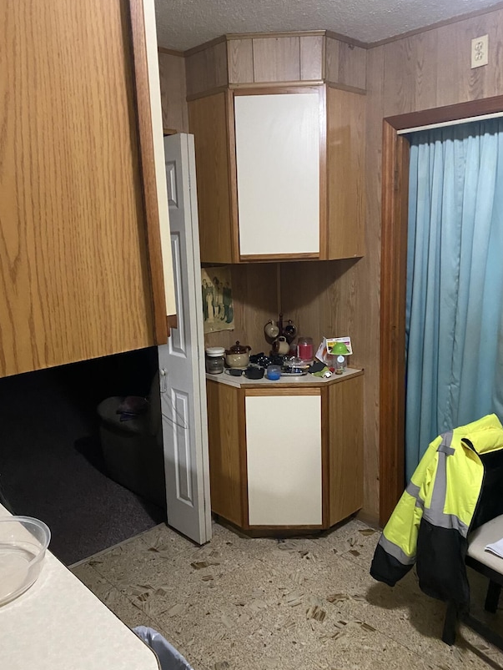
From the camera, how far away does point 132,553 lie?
9.69ft

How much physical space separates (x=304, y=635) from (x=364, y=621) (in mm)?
281

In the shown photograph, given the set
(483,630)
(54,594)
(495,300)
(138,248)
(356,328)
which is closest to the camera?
(138,248)

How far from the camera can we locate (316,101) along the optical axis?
2.63m

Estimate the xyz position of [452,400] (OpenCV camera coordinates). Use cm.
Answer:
(101, 33, 276)

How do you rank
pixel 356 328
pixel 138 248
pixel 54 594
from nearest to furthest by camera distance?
pixel 138 248
pixel 54 594
pixel 356 328

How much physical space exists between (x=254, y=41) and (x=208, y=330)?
4.90 feet

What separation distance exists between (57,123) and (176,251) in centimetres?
225

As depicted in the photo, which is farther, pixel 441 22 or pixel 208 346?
pixel 208 346

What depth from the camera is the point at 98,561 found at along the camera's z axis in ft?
9.51

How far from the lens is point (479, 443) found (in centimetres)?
221

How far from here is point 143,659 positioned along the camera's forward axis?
89cm

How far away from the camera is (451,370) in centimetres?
274

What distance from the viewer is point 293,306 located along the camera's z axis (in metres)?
3.35

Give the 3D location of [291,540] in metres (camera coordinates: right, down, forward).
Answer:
(0.22, 1.13, 3.03)

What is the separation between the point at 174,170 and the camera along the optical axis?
2671 millimetres

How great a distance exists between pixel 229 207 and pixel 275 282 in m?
0.74

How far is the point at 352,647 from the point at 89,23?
2397 mm

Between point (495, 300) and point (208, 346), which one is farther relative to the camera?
point (208, 346)

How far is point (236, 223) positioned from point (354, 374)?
101 cm

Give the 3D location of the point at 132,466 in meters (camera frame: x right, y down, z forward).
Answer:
(-0.79, 0.88, 3.66)

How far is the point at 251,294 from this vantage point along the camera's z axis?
3.34 m
